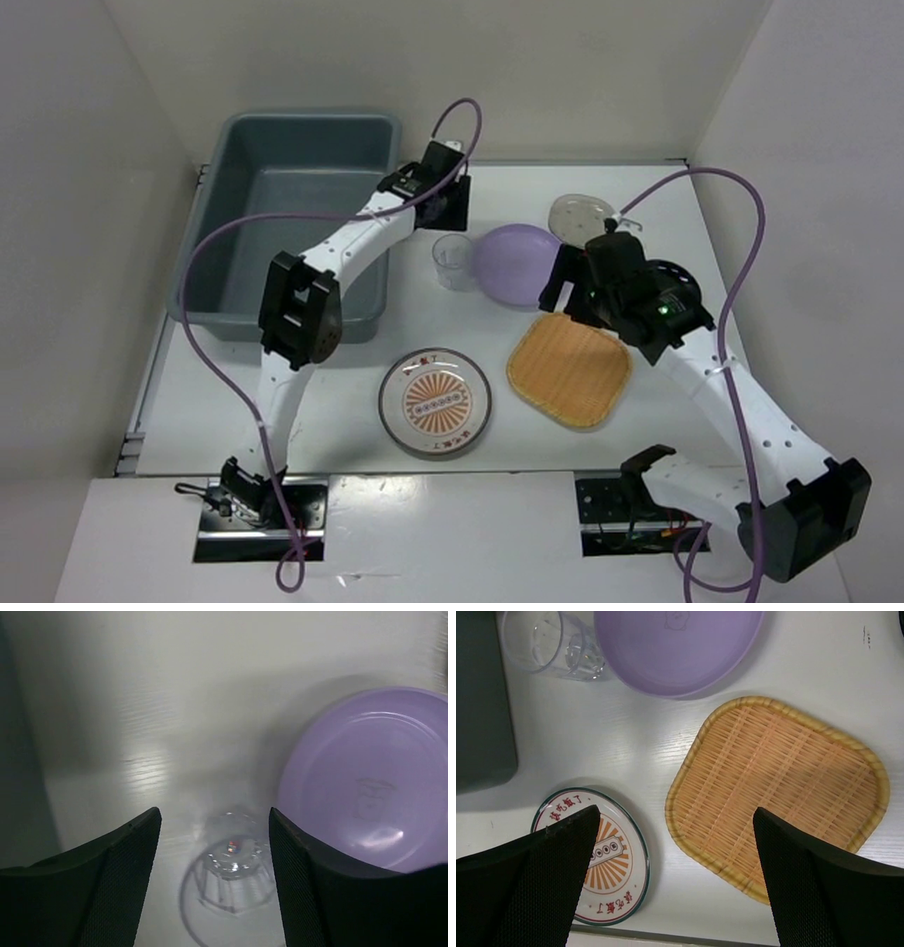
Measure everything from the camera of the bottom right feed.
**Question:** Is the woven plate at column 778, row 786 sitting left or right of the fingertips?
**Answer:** right

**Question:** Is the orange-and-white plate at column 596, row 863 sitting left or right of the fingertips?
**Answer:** left

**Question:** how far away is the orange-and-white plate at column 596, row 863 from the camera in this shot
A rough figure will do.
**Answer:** about 391 millimeters

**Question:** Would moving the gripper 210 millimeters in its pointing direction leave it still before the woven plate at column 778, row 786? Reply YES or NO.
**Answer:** NO

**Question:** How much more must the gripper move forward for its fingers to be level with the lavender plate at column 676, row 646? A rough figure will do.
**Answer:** about 240 millimeters

